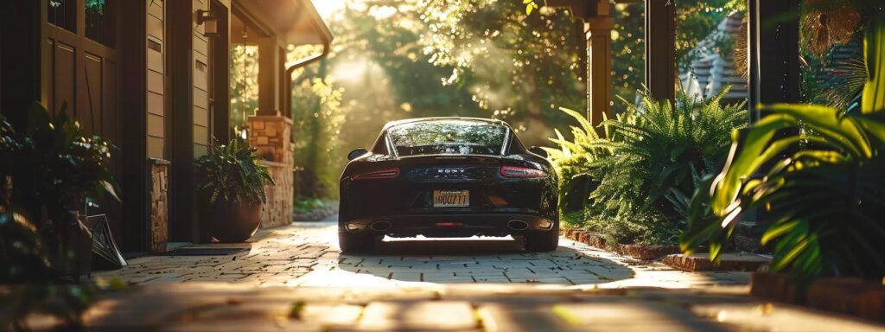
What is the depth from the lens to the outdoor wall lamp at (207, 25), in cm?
1203.9
